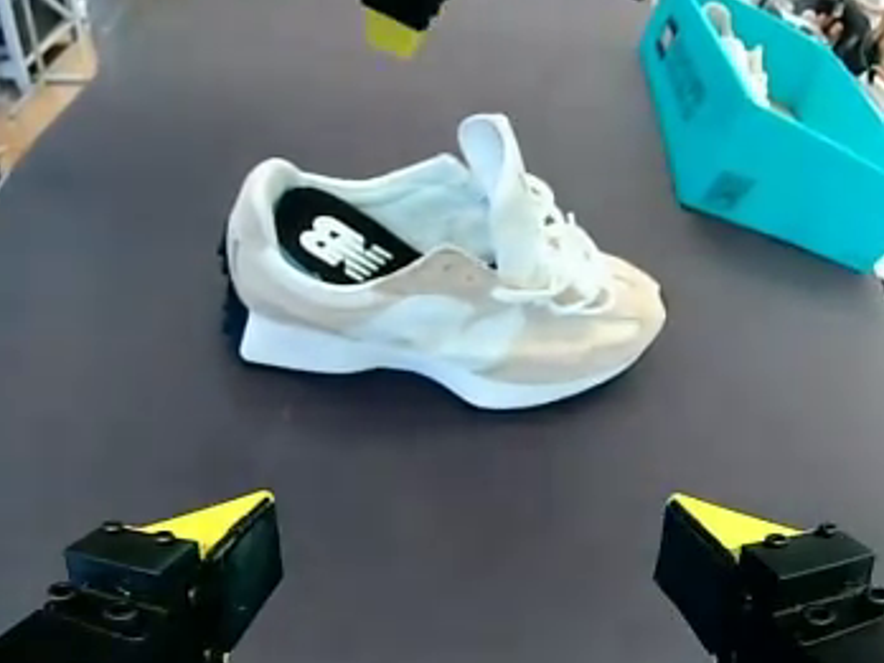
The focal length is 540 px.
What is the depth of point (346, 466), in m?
0.30
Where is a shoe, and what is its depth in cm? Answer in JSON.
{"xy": [445, 270], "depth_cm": 26.0}
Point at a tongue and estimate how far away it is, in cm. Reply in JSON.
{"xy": [491, 148], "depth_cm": 24.7}
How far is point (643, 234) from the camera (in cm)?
47.1
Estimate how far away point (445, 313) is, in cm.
28.1
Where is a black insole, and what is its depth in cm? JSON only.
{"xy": [326, 232], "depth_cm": 29.3}
